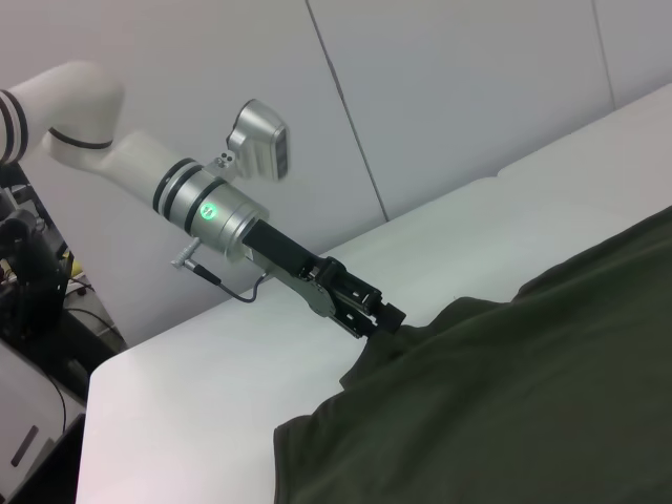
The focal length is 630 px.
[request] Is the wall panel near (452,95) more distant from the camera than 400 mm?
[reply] Yes
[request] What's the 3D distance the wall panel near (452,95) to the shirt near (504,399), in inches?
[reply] About 20.7 in
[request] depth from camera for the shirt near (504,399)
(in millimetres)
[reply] About 459 mm
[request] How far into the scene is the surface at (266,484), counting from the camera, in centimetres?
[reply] About 48.5 cm
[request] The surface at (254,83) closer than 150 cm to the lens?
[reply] Yes
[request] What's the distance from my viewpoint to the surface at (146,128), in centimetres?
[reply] About 77.6 cm
